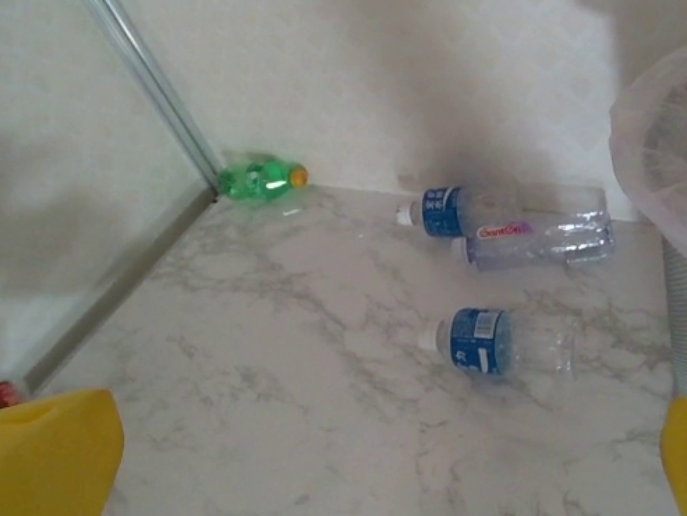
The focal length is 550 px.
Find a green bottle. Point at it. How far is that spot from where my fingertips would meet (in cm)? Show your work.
Where the fingertips would meet: pixel (391, 421), depth ≈ 9.3 cm
Green bottle: pixel (259, 180), depth ≈ 89.4 cm
Forward = object depth - fingertip depth = 89.4 - 9.3 = 80.1 cm
Right of the fingertips ≈ -21.0 cm
Down from the fingertips ≈ -8.3 cm
Distance = √(forward² + right² + down²) = √(80.1² + (-21.0)² + (-8.3)²) = 83.2 cm
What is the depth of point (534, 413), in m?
0.522
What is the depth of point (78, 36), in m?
0.814
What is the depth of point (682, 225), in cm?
27.7
